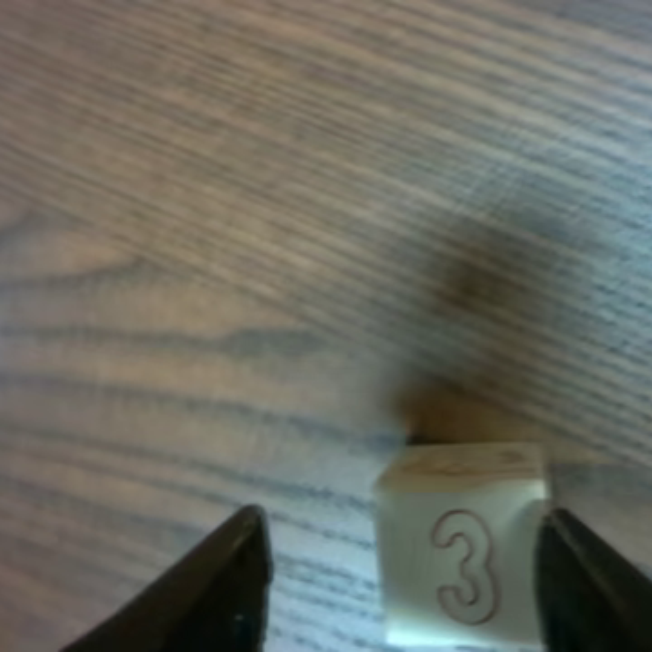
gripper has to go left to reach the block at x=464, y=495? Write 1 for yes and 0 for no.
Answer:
0
